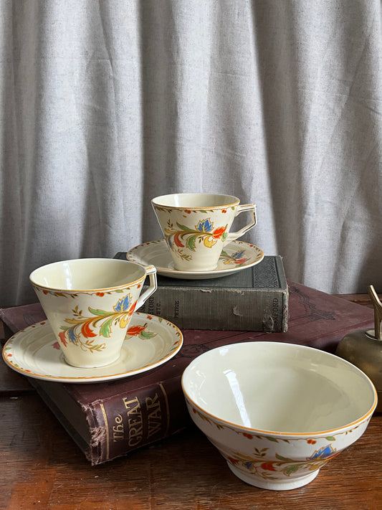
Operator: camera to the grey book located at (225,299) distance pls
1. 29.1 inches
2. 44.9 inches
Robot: 1
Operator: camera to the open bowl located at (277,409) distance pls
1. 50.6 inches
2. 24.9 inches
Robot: 2
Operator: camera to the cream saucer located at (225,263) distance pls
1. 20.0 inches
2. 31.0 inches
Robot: 2
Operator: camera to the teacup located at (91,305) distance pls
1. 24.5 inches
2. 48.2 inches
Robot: 1
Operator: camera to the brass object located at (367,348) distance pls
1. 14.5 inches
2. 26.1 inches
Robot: 2
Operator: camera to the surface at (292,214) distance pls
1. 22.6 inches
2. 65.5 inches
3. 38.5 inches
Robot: 3
